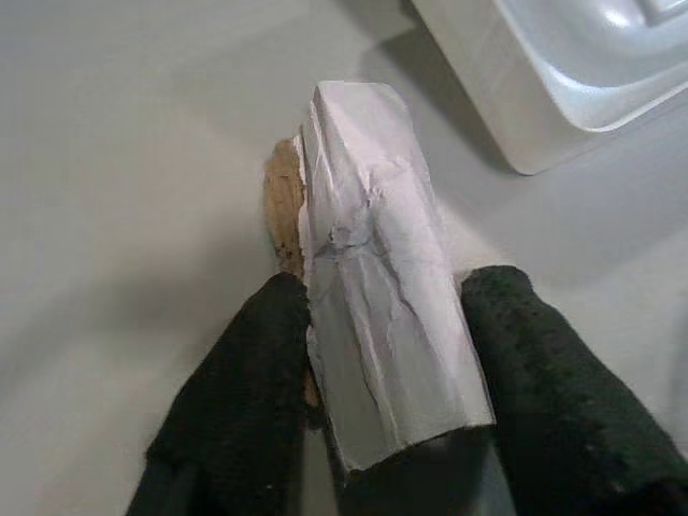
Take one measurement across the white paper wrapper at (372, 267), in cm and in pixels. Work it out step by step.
Real size ≈ 3.1 cm
Endpoints: (307, 285), (443, 249)
Size in pixels = √((443 - 307)² + (285 - 249)²) = 141 px
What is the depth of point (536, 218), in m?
0.116
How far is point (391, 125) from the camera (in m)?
0.110
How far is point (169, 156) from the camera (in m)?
0.130
